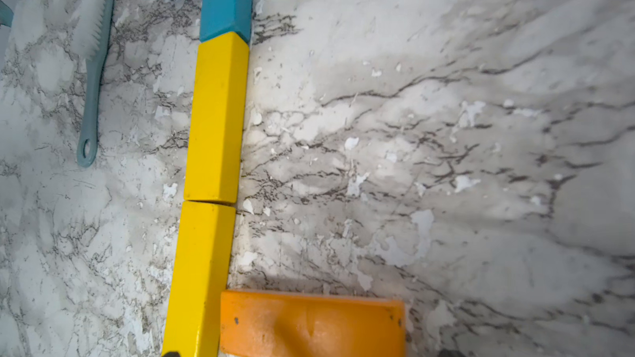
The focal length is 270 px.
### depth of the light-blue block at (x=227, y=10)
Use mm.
154 mm

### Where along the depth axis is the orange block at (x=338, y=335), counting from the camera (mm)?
105 mm

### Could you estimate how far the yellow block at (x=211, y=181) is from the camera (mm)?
147 mm

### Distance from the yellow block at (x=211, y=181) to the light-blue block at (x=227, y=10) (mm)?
94 mm

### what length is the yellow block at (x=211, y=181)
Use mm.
91 mm

